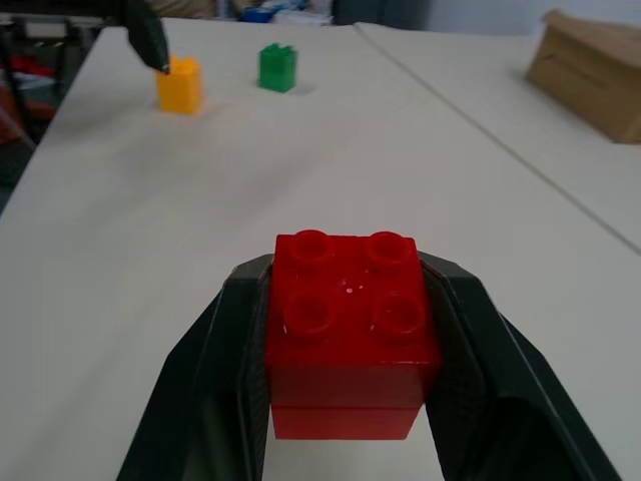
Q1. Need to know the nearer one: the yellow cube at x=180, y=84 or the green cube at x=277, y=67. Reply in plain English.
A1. Between the yellow cube at x=180, y=84 and the green cube at x=277, y=67, the lens is nearest to the yellow cube.

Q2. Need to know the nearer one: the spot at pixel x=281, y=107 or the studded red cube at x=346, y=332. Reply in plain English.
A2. Between the spot at pixel x=281, y=107 and the studded red cube at x=346, y=332, the lens is nearest to the studded red cube at x=346, y=332.

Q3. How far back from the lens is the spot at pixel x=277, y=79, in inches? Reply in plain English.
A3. The camera sees the spot at pixel x=277, y=79 at a depth of 16.4 in.

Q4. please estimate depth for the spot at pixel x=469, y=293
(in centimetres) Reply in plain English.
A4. The distance between the lens and the spot at pixel x=469, y=293 is 7.1 cm.

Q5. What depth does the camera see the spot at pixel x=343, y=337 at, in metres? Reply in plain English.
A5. The camera sees the spot at pixel x=343, y=337 at a depth of 0.072 m.

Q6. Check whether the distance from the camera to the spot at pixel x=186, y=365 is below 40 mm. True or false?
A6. False.

